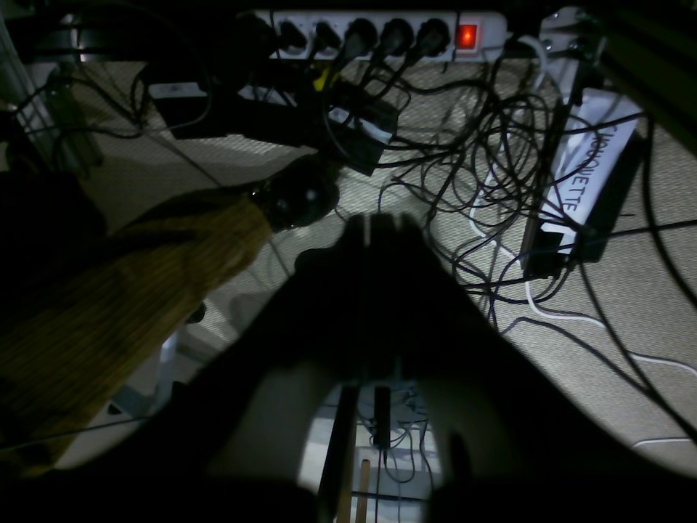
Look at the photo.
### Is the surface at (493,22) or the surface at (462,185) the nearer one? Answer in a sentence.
I'd say the surface at (493,22).

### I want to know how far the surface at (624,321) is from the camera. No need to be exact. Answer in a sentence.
I'd estimate 39 inches.

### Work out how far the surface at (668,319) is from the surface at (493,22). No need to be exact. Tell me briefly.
Estimated: 37 inches.

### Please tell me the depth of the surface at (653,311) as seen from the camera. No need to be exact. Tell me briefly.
Close to 38 inches.

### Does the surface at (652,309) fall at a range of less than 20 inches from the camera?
No

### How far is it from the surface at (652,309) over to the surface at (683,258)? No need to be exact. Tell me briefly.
Close to 7 inches.

